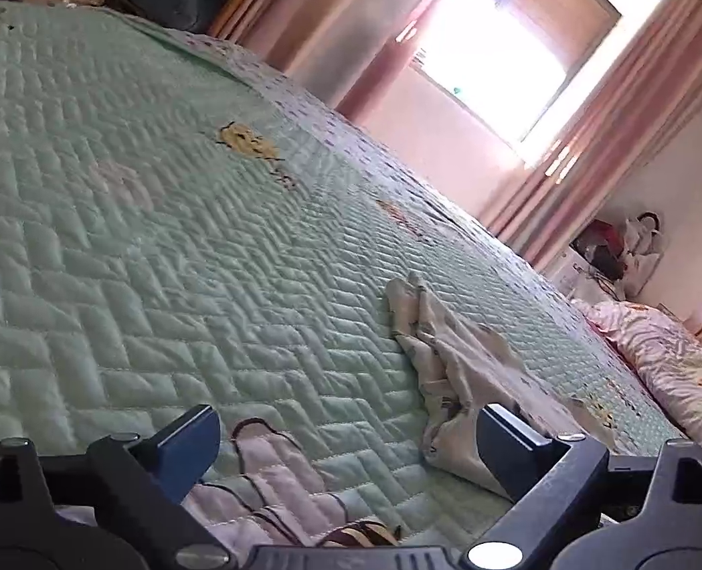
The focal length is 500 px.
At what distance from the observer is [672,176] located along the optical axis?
2439 millimetres

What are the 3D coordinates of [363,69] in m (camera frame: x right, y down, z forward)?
(0.055, -0.992, 2.161)

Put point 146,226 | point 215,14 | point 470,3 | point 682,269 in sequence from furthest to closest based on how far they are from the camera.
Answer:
point 470,3 > point 682,269 > point 215,14 > point 146,226

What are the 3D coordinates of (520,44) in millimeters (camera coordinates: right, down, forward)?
(1073, -1527, 2791)

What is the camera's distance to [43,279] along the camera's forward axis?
156mm

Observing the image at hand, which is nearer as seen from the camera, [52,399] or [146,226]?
[52,399]

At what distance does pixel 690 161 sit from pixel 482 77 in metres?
1.368

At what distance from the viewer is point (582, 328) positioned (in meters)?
1.419

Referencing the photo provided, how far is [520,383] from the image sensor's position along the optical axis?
411mm

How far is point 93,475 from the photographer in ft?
0.265

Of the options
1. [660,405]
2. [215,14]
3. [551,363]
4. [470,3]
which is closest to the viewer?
[551,363]

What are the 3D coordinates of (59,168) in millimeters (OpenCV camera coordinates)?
(-150, -61, 223)

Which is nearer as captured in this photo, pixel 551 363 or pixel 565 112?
pixel 551 363

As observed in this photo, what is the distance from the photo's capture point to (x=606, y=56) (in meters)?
2.507

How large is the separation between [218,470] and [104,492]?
0.246 feet

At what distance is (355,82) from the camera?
220.1 centimetres

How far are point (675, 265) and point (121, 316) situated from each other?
9.146 ft

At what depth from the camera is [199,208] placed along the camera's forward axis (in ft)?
0.994

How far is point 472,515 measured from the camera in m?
0.219

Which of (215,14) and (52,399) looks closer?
(52,399)

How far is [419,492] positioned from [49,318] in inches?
6.62

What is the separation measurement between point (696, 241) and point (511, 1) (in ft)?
6.112

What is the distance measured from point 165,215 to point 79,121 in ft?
0.331
